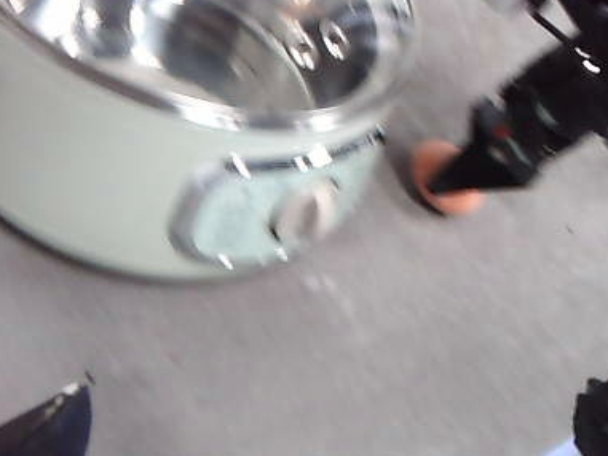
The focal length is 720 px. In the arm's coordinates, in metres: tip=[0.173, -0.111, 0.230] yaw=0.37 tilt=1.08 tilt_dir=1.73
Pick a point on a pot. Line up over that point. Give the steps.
Pot: pixel (72, 182)
Going straight down, the gripper lands: below the image
Gap right in the image ≈ -0.071 m
Gap up in the image ≈ 0.169 m
Image right, in the arm's axes = (cos(yaw), sin(yaw)) = (cos(0.37), sin(0.37)) = (0.932, 0.362)
Image up, in the arm's axes = (-sin(yaw), cos(yaw)) = (-0.362, 0.932)
Move = gap right × image right + gap up × image up = -0.071 × (0.932, 0.362) + 0.169 × (-0.362, 0.932) = (-0.127, 0.132) m
New position = tip + move = (0.173, -0.111) + (-0.127, 0.132) = (0.046, 0.021) m
Length of the move = √((-0.127)² + 0.132²) = 0.183 m
Lined up already (within 0.02 m)? 0.183 ≥ 0.02, so no
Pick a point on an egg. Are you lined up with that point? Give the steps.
Egg: pixel (458, 204)
Going straight down, the gripper lands: below the image
Gap right in the image ≈ 0.177 m
Gap up in the image ≈ 0.300 m
Image right, in the arm's axes = (cos(yaw), sin(yaw)) = (cos(0.37), sin(0.37)) = (0.932, 0.362)
Image up, in the arm's axes = (-sin(yaw), cos(yaw)) = (-0.362, 0.932)
Move = gap right × image right + gap up × image up = 0.177 × (0.932, 0.362) + 0.300 × (-0.362, 0.932) = (0.056, 0.344) m
New position = tip + move = (0.173, -0.111) + (0.056, 0.344) = (0.229, 0.233) m
Length of the move = √(0.056² + 0.344²) = 0.349 m
Lined up (within 0.02 m)? 0.349 ≥ 0.02, so no
